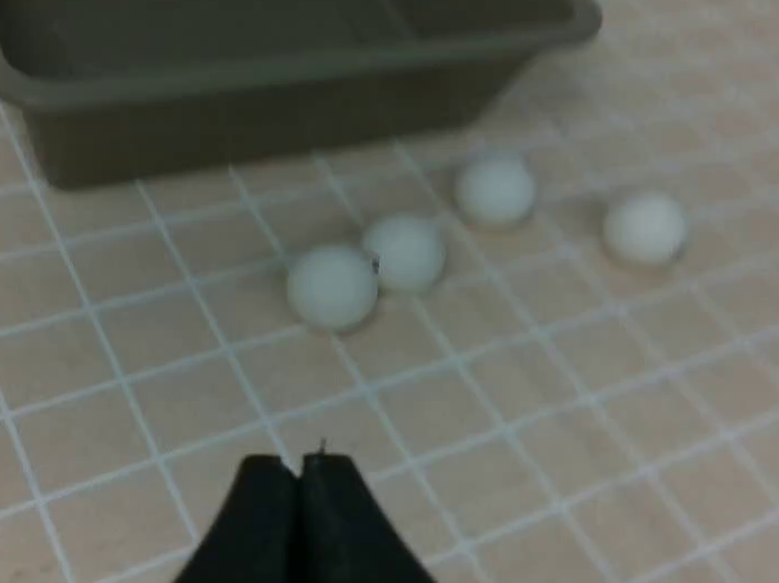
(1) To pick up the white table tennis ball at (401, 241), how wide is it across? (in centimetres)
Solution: 3.4 cm
